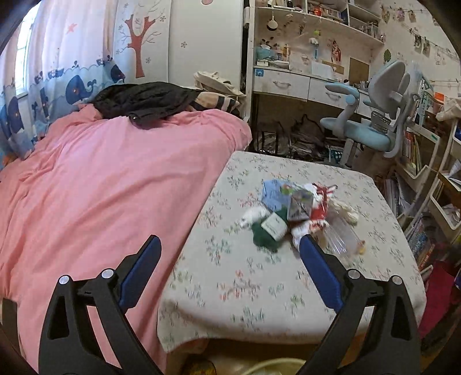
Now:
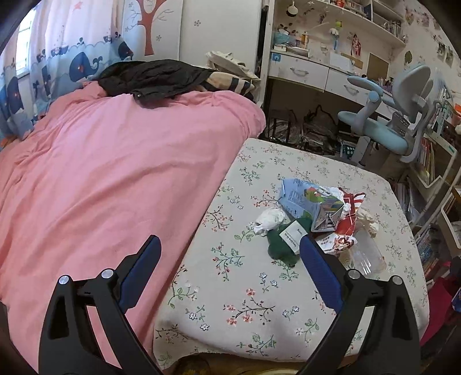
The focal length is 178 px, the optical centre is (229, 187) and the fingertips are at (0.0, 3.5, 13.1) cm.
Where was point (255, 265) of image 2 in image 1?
[243, 252]
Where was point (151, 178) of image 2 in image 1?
[152, 187]
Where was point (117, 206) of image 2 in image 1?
[123, 210]
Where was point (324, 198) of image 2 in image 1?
[295, 190]
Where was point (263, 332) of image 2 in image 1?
[252, 306]
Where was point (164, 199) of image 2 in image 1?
[164, 202]
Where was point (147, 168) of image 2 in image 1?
[148, 179]
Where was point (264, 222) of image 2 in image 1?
[248, 217]
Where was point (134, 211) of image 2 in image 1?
[139, 213]
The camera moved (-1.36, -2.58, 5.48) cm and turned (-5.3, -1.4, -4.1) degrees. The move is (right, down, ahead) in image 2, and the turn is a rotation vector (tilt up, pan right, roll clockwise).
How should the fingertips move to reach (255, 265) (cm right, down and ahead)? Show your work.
Match in image 1: (243, 252)
Lens distortion: too large to triangulate
Depth by eye ~ 22.0 cm
Right of the camera ~ 3.6 cm
Down from the camera ~ 10.4 cm
From the fingertips = (right, down, depth) - fingertips = (3.6, 10.4, 22.0) - (0.0, 3.5, 13.1) = (3.6, 6.9, 8.9) cm
Between the fingers? no
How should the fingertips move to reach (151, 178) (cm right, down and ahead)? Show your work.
Match in image 1: (152, 187)
Lens distortion: small
With the camera's turn undone = (152, 187) rotated by (5.3, 1.4, 4.1) degrees = (157, 165)
Disparity in y = 165 - 178 = -13 px
Pixels from centre = 165 - 187 = -22 px
Depth = (focal length * move down - pixels from centre * move ahead) / disparity = (178 * (-2.58) - (-22) * 5.48) / (-13) = (-459.24 - (-120.56)) / (-13) = -338.68 / (-13) = 26.1 cm
Right of the camera ~ -12.2 cm
Down from the camera ~ -1.4 cm
From the fingertips = (right, down, depth) - fingertips = (-12.2, -1.4, 26.1) - (0.0, 3.5, 13.1) = (-12.2, -4.9, 13.0) cm
Between the fingers? no
